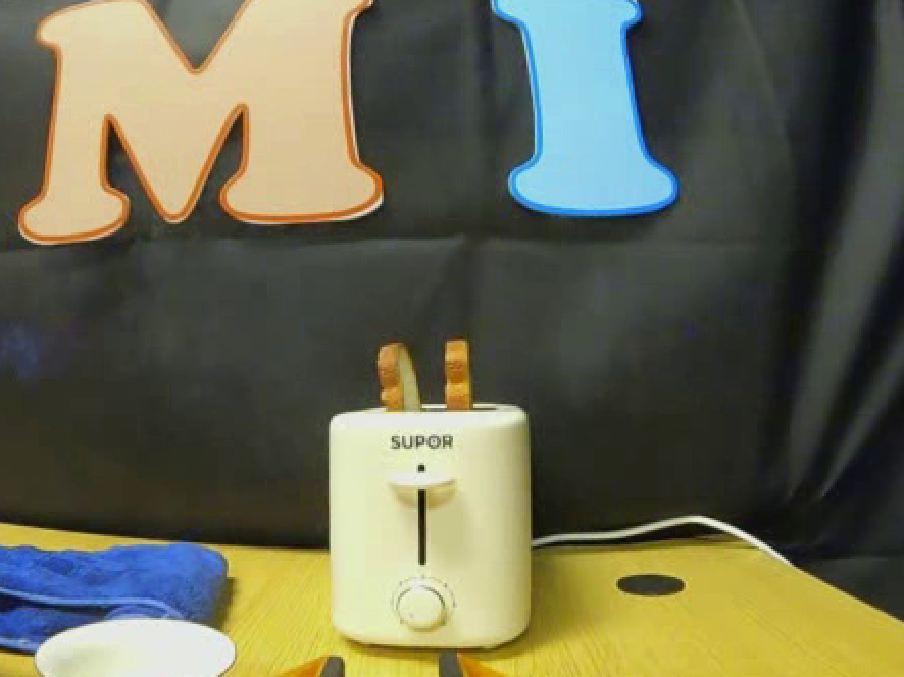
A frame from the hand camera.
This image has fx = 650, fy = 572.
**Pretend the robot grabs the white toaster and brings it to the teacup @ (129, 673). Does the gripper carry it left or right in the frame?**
left

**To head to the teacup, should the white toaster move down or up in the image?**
down

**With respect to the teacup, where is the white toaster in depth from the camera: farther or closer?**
farther

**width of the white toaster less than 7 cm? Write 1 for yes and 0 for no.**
0

